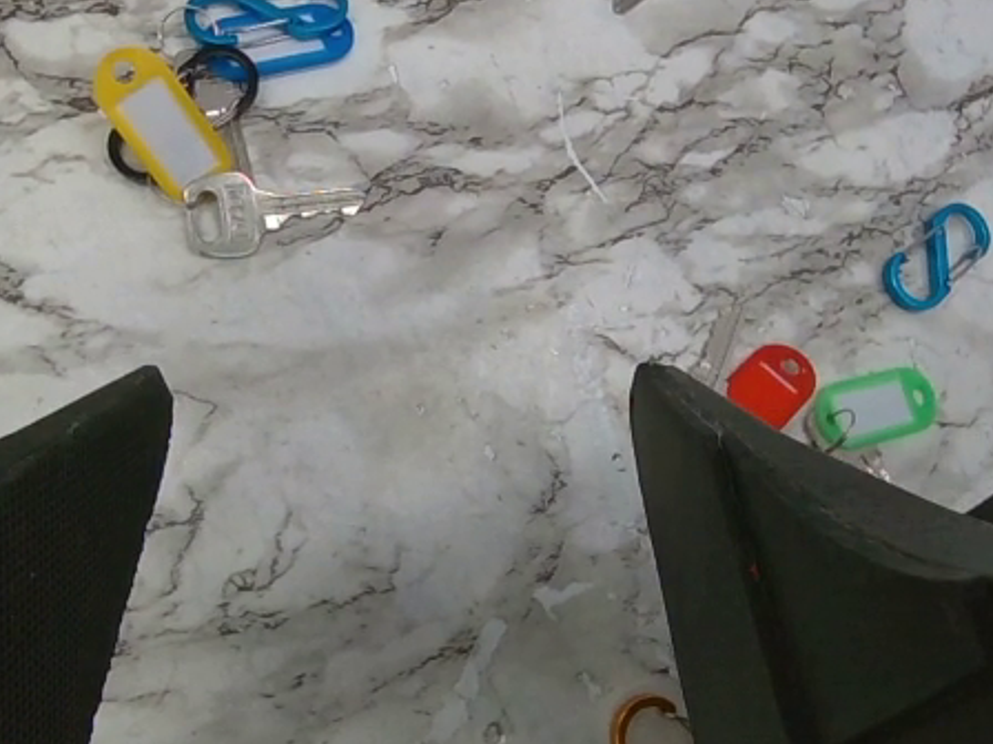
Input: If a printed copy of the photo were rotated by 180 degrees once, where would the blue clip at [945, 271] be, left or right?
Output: Left
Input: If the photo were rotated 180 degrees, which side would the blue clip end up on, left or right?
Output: Left
